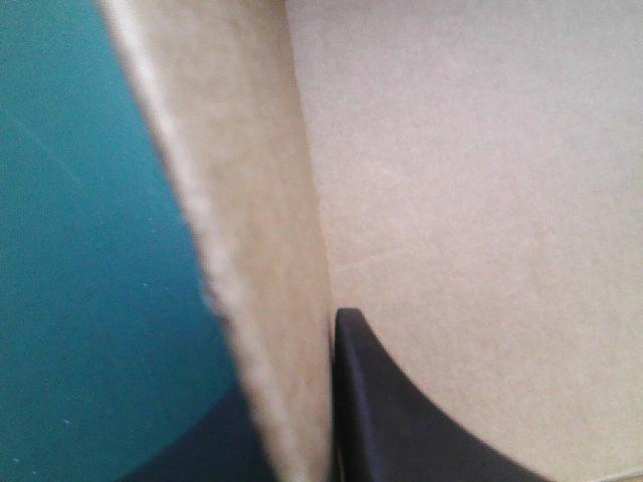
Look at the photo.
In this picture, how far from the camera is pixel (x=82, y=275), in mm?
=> 251 mm.
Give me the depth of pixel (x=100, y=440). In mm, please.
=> 247 mm.
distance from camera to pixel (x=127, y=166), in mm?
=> 253 mm.
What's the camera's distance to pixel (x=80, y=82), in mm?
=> 254 mm.
